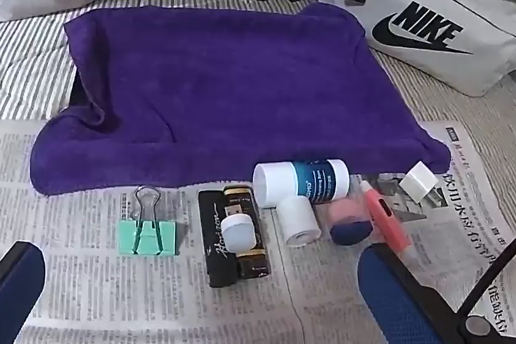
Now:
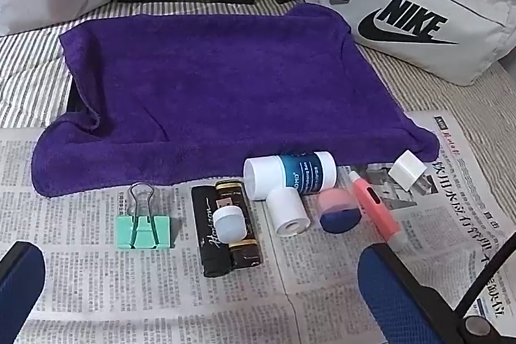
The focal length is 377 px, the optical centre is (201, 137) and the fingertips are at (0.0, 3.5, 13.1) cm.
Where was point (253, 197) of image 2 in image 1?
[263, 204]
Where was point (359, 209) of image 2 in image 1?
[370, 221]
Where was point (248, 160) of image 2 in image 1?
[259, 165]
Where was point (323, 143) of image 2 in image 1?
[336, 150]
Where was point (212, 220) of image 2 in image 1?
[220, 227]
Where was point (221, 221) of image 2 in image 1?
[230, 229]
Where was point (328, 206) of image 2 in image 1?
[339, 217]
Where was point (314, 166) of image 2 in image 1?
[327, 175]
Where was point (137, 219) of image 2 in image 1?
[141, 224]
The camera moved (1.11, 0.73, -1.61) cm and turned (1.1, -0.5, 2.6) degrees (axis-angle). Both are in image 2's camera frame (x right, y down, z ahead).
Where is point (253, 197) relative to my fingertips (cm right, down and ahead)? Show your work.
Same point in image 1: (263, 204)
Lens distortion: small
Without the rotation = (263, 204) rotated by (-1.1, 0.5, -2.6) degrees = (270, 209)
Disparity in x = 270 - 253 = 17 px
Pixels from centre = 270 - 201 = 69 px
Depth = (focal length * move right - pixels from centre * move ahead) / disparity = (377 * 1.11 - 69 * (-1.61)) / 17 = (418.47 - (-111.09)) / 17 = 529.56 / 17 = 31.2 cm
Right of the camera = (x - centre x) * depth / focal length = (253 - 201) * 31.2 / 377 = 4.3 cm
Down from the camera = (y - centre y) * depth / focal length = (197 - 137) * 31.2 / 377 = 5.0 cm
From the fingertips = (right, down, depth) - fingertips = (4.3, 5.0, 31.2) - (0.0, 3.5, 13.1) = (4.3, 1.5, 18.1) cm
Would closing now pinch that exact spot? no
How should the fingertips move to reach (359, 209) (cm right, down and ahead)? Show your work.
Same point in image 1: (370, 221)
Lens distortion: too large to triangulate
Estimated depth: about 30.0 cm
Right of the camera: about 13.6 cm
Down from the camera: about 6.2 cm
From the fingertips = (right, down, depth) - fingertips = (13.6, 6.2, 30.0) - (0.0, 3.5, 13.1) = (13.6, 2.7, 16.9) cm
Would closing now pinch that exact spot? no
